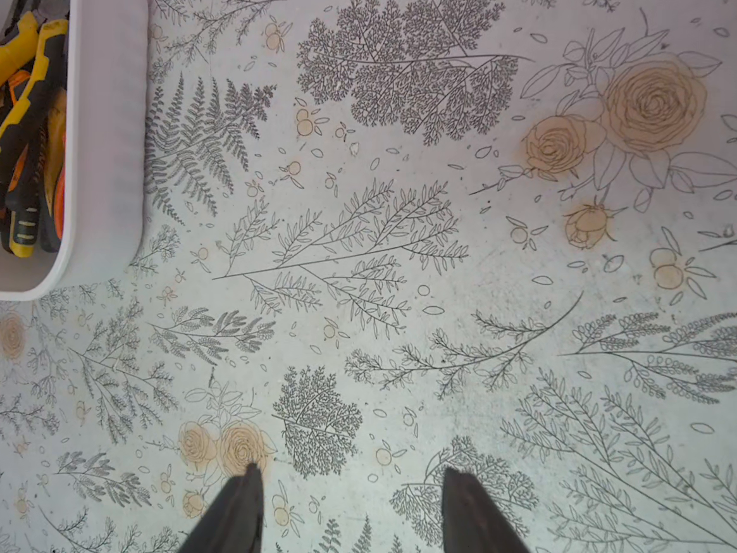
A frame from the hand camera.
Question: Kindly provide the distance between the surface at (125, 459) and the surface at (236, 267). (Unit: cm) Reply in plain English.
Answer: The segment joining the surface at (125, 459) and the surface at (236, 267) has a length of 17.2cm.

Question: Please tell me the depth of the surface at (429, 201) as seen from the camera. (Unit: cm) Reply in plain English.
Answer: The distance between the camera and the surface at (429, 201) comes out to 23.5cm.

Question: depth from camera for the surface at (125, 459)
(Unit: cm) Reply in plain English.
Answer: The scene depth at the surface at (125, 459) is 32.1cm.

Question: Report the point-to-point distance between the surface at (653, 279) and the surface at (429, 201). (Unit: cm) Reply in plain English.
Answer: Measured in 3D, the distance from the surface at (653, 279) to the surface at (429, 201) is 10.8cm.

